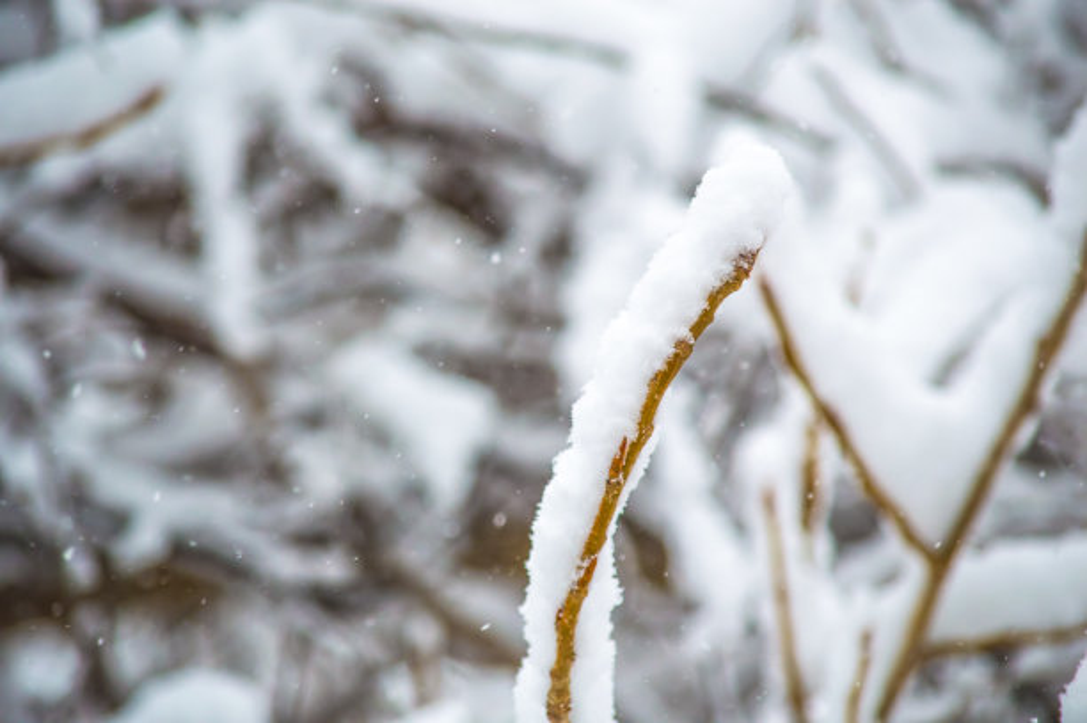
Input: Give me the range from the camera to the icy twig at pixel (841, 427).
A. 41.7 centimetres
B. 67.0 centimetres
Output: A.
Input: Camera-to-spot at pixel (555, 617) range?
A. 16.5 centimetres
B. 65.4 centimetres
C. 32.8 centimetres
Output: C.
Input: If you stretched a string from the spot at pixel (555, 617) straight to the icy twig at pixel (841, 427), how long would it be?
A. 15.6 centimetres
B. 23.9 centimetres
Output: A.
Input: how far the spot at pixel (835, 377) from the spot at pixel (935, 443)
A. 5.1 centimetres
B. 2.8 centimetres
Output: A.
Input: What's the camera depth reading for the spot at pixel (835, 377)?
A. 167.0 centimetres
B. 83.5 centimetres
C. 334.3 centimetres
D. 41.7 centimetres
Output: D.
